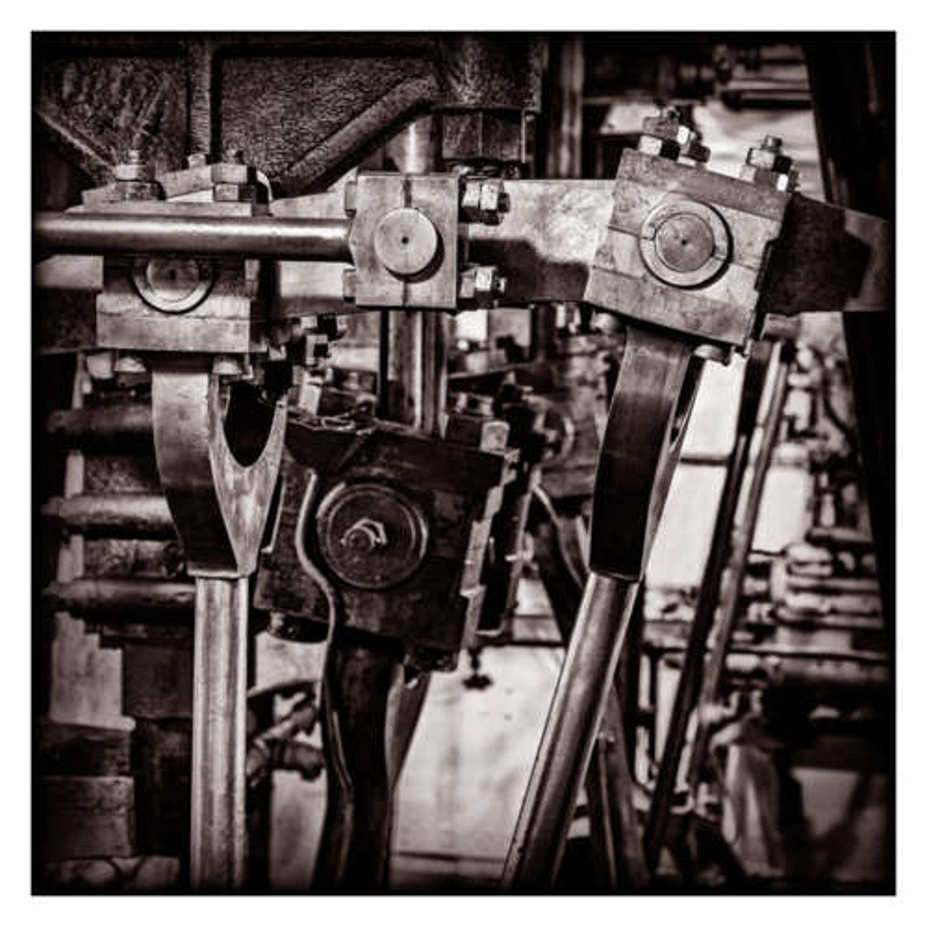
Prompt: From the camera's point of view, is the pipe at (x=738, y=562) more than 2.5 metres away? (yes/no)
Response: yes

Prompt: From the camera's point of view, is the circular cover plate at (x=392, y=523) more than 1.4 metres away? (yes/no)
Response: yes

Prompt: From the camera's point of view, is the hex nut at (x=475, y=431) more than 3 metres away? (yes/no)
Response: no

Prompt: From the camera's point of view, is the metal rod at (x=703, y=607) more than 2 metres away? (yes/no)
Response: yes

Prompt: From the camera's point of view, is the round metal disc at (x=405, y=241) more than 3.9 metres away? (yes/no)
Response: no

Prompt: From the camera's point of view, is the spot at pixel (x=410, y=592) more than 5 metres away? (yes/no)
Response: no

